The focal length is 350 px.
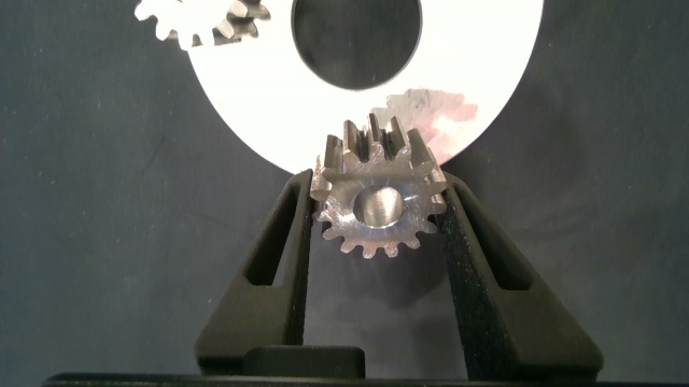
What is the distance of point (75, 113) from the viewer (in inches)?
6.36

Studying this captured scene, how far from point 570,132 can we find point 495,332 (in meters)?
0.124

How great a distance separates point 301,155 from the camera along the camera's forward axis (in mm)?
159

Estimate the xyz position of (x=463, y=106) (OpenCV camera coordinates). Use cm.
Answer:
(5.0, -3.6, 14.7)

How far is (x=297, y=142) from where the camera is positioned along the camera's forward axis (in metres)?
0.156

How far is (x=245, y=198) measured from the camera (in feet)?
0.586

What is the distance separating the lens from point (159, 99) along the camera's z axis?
15.7cm

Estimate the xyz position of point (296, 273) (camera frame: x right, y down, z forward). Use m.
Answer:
(-0.011, 0.018, 0.079)

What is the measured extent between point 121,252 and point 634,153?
269 mm

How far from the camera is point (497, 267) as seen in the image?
0.290 ft

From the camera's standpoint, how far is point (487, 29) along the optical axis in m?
0.134

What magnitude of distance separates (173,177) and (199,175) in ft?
0.044

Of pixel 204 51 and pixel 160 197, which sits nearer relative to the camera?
pixel 204 51

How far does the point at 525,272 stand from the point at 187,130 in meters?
0.150

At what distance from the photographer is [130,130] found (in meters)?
0.165

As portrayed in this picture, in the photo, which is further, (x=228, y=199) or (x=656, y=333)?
(x=656, y=333)

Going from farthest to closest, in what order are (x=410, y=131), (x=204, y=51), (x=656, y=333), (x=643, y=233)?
(x=656, y=333) → (x=643, y=233) → (x=204, y=51) → (x=410, y=131)

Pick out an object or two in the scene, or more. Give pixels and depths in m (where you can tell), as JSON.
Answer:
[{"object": "dull silver blunt-toothed smaller gear", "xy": [377, 199], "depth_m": 0.109}, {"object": "flat white ring plate", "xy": [484, 65]}]
